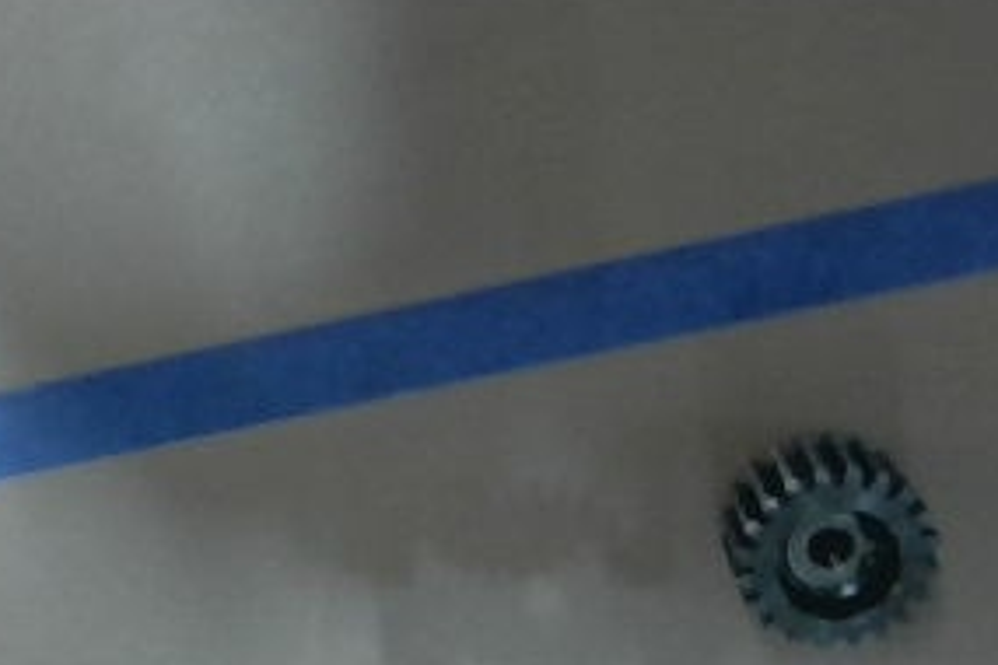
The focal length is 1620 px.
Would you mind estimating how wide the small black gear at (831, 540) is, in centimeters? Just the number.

2.1

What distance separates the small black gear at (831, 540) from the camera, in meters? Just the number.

0.178

